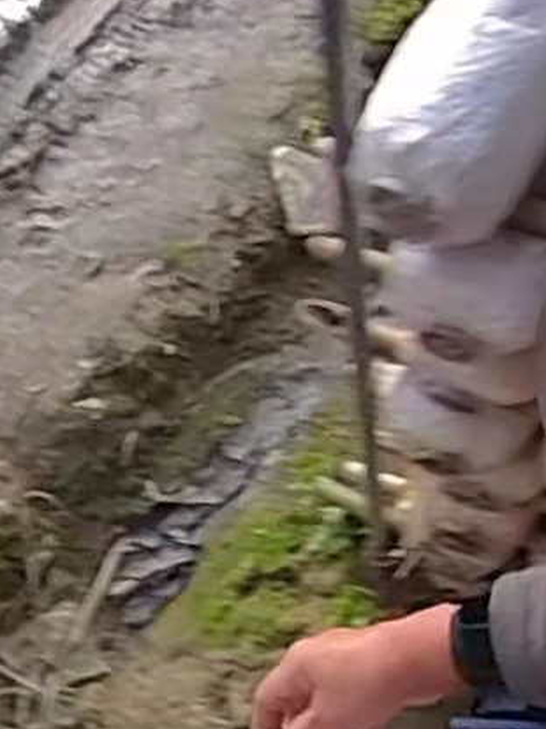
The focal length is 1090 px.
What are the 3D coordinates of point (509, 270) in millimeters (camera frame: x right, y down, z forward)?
(197, -78, 913)

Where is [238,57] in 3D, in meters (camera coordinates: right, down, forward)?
(-0.068, -0.600, 2.133)

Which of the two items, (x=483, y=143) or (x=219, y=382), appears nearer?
(x=483, y=143)

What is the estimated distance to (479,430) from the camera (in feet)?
3.662

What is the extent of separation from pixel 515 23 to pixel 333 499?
0.760 metres

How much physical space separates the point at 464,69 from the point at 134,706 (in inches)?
39.09

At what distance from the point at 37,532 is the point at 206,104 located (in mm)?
894

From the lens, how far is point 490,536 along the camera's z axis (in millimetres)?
1279

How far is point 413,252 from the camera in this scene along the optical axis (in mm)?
949

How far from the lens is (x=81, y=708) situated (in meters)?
1.490

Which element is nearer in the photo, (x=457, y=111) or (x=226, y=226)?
(x=457, y=111)

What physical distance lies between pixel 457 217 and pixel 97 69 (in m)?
1.450

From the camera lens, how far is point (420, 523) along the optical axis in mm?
1351

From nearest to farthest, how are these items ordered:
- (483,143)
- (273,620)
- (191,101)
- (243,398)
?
(483,143) → (273,620) → (243,398) → (191,101)

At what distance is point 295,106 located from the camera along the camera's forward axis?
2.045m

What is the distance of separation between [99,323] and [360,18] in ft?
2.947

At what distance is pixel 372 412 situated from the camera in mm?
1252

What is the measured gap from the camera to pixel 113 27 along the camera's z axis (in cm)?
222.2

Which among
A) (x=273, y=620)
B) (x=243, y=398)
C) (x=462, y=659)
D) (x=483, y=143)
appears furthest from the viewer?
(x=243, y=398)

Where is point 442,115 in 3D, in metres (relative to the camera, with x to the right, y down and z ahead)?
(0.130, -0.191, 0.841)

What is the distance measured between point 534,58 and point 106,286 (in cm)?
103.2

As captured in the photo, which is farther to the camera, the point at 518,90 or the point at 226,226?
the point at 226,226

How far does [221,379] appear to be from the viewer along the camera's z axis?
180.6 cm
